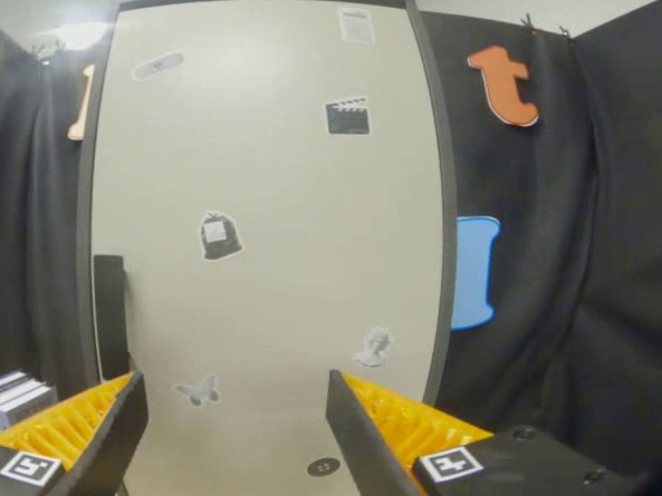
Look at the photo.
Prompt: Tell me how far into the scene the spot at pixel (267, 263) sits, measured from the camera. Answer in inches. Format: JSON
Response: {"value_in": 13.1}

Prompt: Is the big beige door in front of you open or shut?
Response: The big beige door is shut.

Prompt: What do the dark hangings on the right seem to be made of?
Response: Black fabric.

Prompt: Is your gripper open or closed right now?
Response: It's open.

